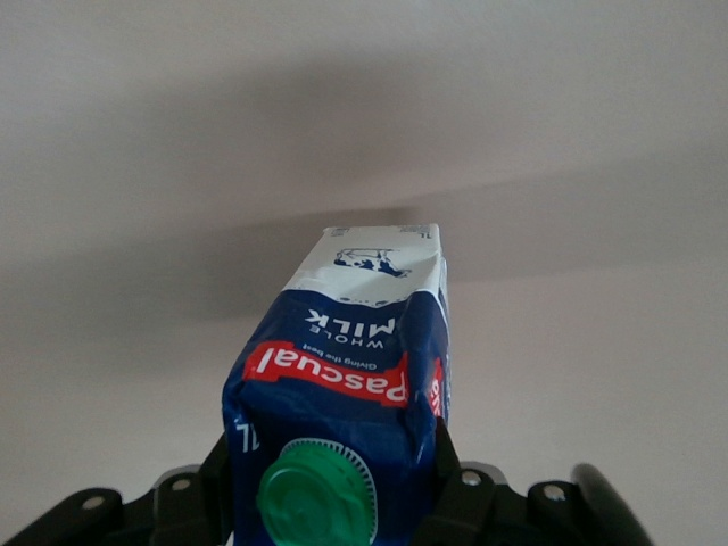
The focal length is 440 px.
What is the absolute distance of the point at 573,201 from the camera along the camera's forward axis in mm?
335

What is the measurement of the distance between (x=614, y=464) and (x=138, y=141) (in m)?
0.55

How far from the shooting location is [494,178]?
0.33 m

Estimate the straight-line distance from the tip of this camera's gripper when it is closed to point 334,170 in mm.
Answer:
219

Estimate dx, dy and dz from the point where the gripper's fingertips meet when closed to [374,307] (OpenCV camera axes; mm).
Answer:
(14, -47, 9)

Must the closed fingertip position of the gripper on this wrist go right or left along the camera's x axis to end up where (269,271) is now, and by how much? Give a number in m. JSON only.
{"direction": "left", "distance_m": 0.073}

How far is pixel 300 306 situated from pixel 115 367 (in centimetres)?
36.5

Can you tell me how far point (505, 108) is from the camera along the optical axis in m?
0.31

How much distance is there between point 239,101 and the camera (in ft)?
1.03

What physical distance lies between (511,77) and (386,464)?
10.76 inches

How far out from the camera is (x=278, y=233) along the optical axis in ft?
1.18

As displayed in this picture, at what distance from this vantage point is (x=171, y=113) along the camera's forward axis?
31.9cm

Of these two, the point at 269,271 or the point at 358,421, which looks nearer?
the point at 358,421

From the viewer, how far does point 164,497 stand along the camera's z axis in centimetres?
10.7

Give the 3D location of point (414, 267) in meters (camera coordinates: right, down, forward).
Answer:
(0.022, -0.003, 0.204)

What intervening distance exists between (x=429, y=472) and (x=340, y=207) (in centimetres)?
25.4

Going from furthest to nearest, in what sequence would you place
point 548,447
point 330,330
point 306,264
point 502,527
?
point 548,447 → point 306,264 → point 330,330 → point 502,527

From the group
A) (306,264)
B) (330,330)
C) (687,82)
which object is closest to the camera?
(330,330)

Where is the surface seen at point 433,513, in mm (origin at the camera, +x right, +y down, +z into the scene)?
(14, 51, 93)

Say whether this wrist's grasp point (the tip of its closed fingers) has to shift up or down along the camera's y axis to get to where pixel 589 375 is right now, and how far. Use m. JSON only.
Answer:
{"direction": "down", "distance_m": 0.036}

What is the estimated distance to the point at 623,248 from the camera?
0.35 m

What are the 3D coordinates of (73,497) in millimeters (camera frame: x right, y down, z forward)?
(-70, 53, 105)

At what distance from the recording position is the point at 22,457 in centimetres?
51.5

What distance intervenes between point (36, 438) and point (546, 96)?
0.62m

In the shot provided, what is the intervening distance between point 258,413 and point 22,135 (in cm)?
34.6

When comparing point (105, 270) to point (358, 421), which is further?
point (105, 270)

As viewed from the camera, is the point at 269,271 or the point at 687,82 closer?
the point at 687,82
